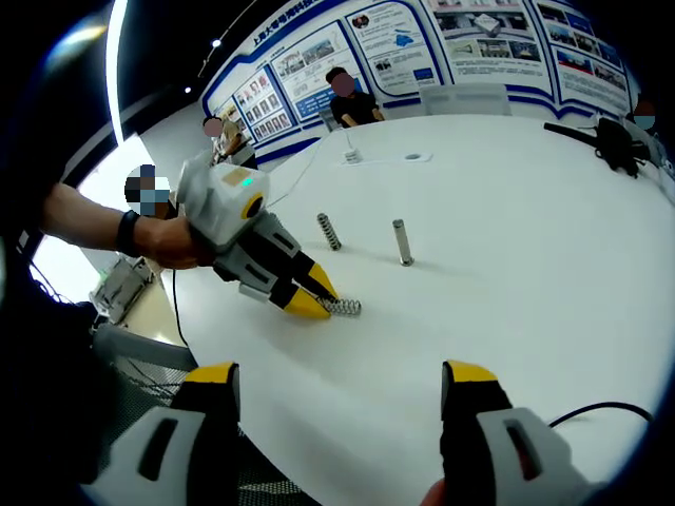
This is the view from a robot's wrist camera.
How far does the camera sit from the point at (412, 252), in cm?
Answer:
26.3 cm
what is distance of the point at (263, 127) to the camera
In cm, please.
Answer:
294.2 cm
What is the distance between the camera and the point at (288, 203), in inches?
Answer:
20.8 in
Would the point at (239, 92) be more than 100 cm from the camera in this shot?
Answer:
yep
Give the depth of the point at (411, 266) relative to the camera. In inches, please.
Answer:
9.8 in
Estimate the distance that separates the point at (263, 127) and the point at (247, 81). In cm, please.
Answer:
86.6 cm
